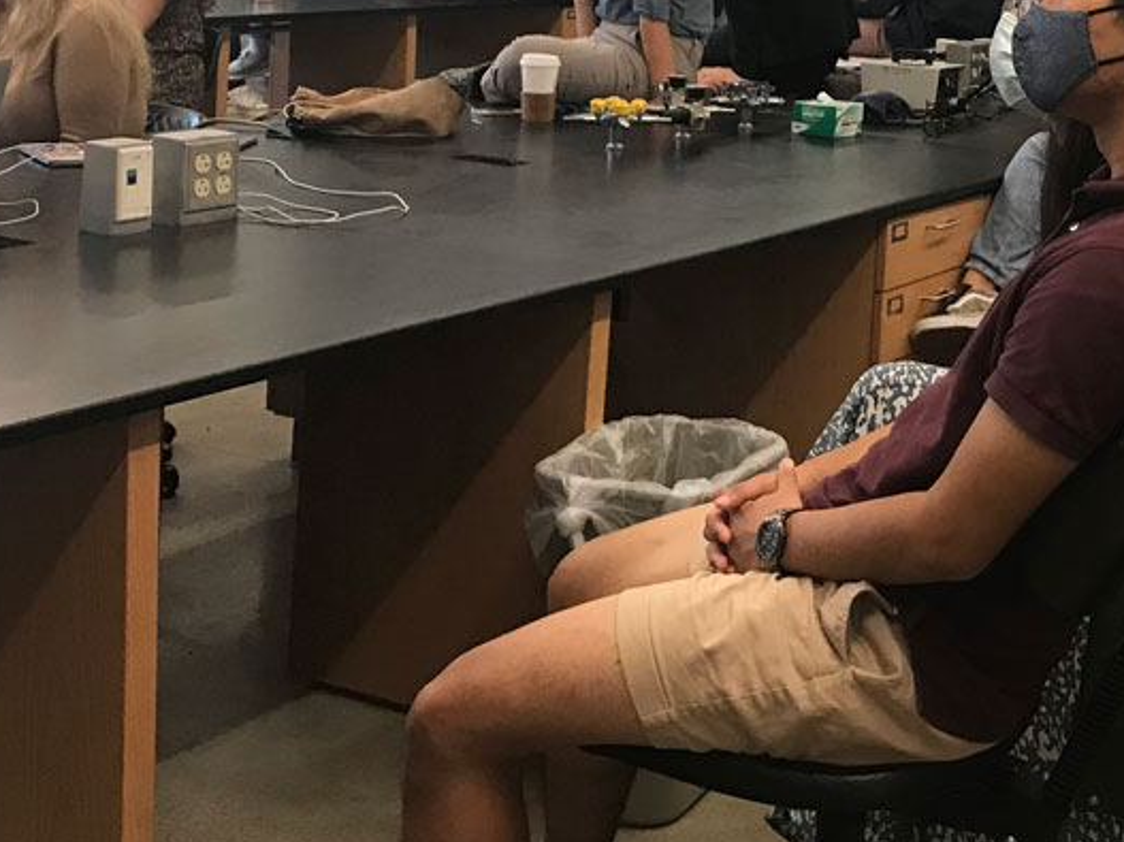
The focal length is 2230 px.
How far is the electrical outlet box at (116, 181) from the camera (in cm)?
317.8
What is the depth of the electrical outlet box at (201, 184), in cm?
331.2
